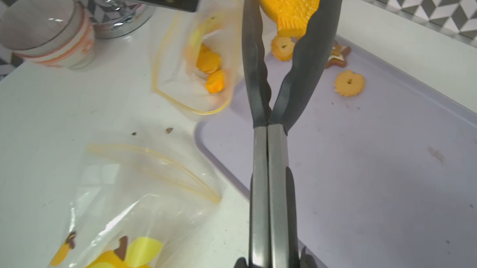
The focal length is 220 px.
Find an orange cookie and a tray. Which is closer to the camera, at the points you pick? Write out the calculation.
Orange cookie: at (349, 82), depth ≈ 32.9 cm
Tray: at (426, 194), depth ≈ 26.2 cm
Depths: 26.2 < 32.9
Closer: tray
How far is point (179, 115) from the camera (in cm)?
33.1
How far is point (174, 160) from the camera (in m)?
0.302
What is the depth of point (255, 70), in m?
0.115
